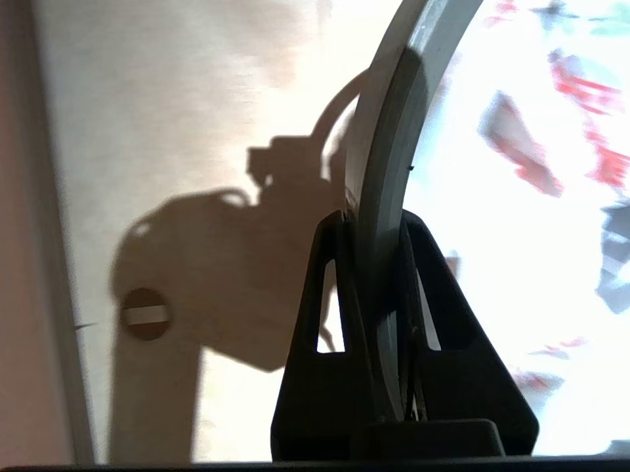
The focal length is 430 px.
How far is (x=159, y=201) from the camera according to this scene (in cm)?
48.6

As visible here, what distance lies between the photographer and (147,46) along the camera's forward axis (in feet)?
1.64

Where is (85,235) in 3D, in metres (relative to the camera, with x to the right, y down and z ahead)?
(-0.263, 0.000, 0.495)

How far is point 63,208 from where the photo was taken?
1.637 ft

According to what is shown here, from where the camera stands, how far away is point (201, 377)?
0.48 meters

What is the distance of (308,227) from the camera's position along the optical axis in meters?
0.47

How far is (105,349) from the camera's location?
495 millimetres

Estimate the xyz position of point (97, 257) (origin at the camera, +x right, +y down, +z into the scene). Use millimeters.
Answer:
(-249, 25, 494)

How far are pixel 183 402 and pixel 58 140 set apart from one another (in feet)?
1.11

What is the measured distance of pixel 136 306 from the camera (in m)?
0.49

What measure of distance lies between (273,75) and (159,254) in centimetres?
23.7

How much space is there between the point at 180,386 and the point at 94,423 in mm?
116

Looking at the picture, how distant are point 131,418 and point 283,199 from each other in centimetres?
30.6

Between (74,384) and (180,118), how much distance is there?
12.87 inches

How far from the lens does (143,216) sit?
0.49 meters

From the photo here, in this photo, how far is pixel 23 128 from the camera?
0.49m

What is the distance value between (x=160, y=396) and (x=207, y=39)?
0.41 m

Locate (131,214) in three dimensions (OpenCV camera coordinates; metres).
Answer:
(-0.208, -0.024, 0.489)
